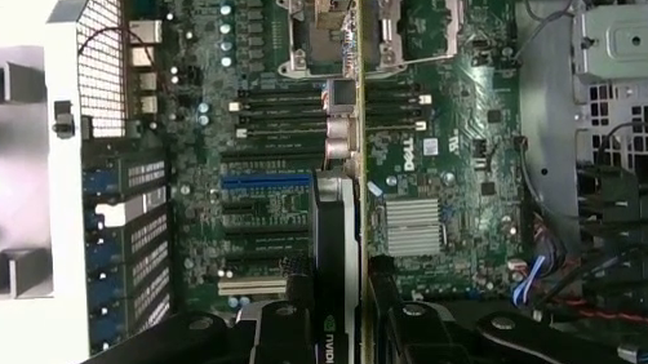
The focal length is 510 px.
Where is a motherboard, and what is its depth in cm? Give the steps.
Pixel: (234, 76)
Edge pixels: (152, 125), (516, 101)
Size in pixels = √((516 − 152)² + (125 − 101)²) = 365 px
Physical size ≈ 29.4 cm
Depth = focal length × physical size ÷ size in pixels = 510 × 29.4 ÷ 365 = 41.1 cm
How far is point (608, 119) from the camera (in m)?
0.398
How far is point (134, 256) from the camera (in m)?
0.314
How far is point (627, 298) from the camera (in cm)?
34.3
